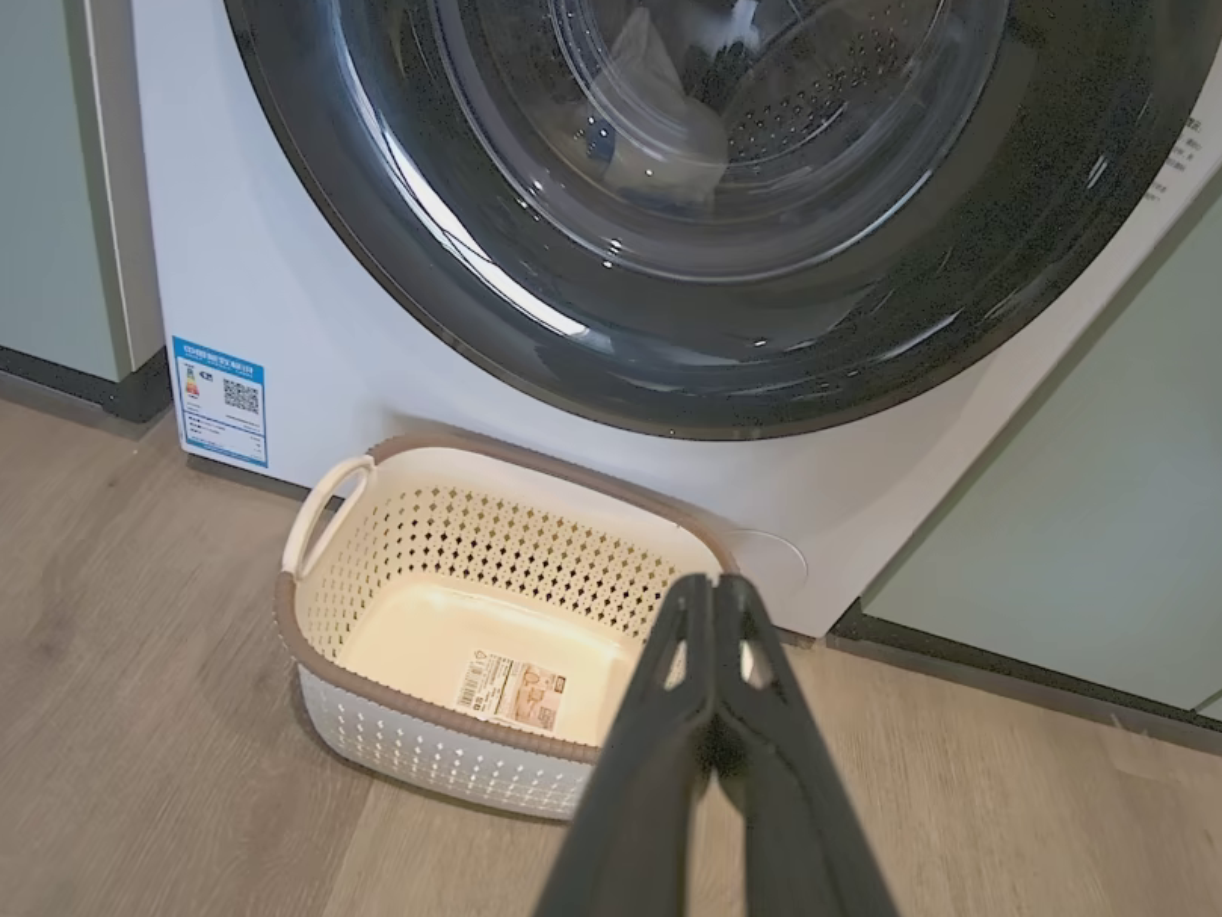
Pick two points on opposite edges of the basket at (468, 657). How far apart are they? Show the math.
Physical size ≈ 25.2 cm
Edge pixels: (420, 785), (544, 458)
Size in pixels = √((544 - 420)² + (785 - 458)²) = 350 px
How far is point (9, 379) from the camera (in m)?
0.65
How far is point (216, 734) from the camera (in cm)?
50.6
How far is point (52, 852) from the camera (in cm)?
42.8
